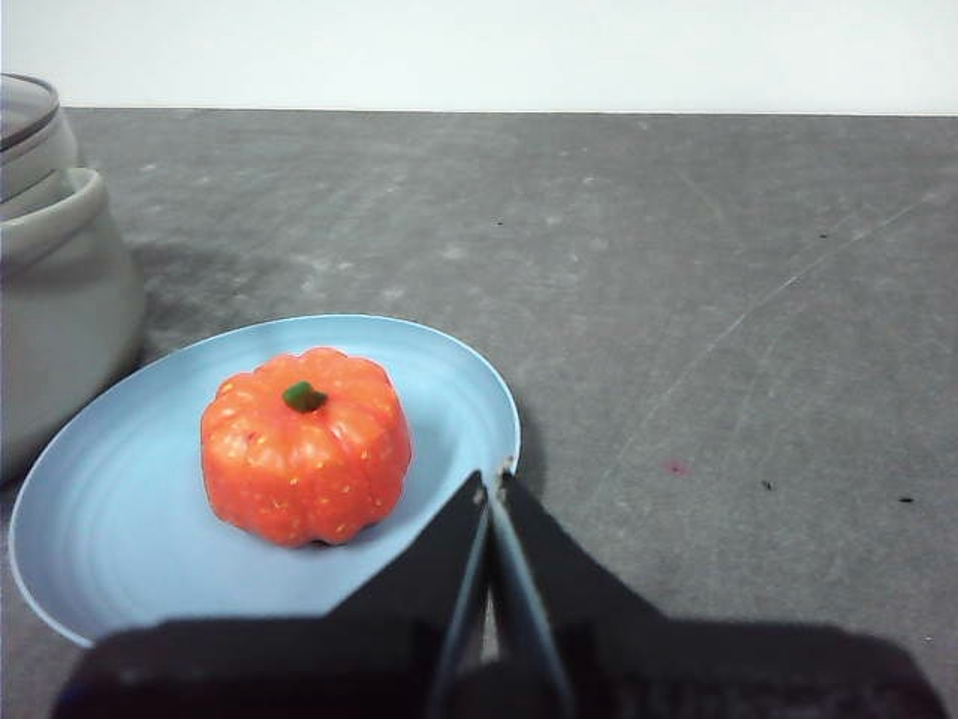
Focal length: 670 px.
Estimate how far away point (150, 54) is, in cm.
80.6
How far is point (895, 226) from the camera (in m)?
0.464
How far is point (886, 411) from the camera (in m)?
0.315
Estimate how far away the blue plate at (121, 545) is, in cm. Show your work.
Actual span: about 19.7 cm
Opposite edges: (17, 504), (519, 439)
Span in the image = sqrt((519 - 17)^2 + (504 - 439)^2) = 506 px
Depth = focal length * actual span / span in the image = 670 * 19.7 / 506 = 26.1 cm
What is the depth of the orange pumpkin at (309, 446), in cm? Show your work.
Actual span: about 7.5 cm
Opposite edges: (201, 453), (409, 440)
Span in the image = sqrt((409 - 201)^2 + (453 - 440)^2) = 208 px
Depth = focal length * actual span / span in the image = 670 * 7.5 / 208 = 24.2 cm
